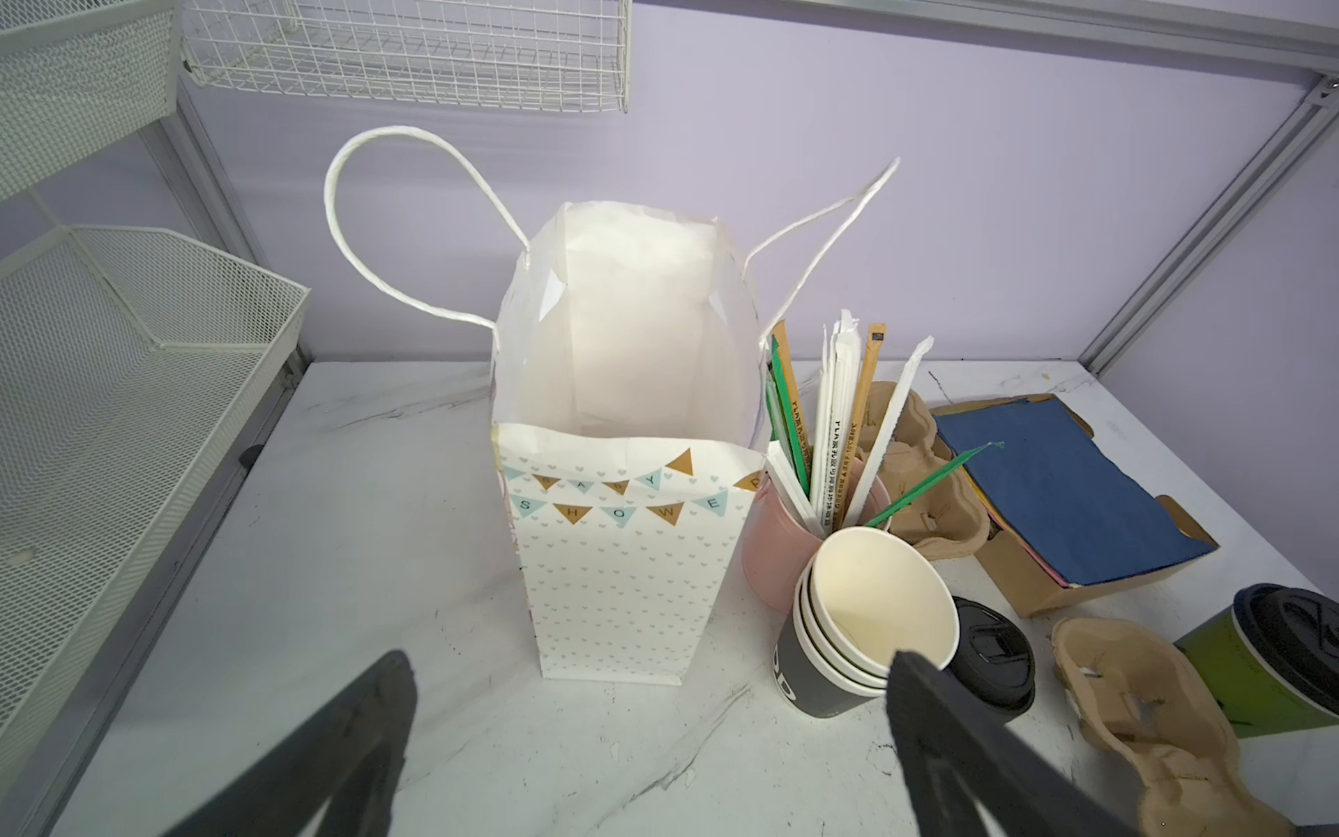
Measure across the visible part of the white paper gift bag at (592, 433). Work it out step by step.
Real size ≈ 32.8 cm
Opposite edges: (575, 678), (609, 202)
Apparent size = √((609 - 575)² + (678 - 202)²) = 477 px
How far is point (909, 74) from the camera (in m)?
0.475
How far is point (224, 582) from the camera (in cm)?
39.2
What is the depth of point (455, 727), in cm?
34.1
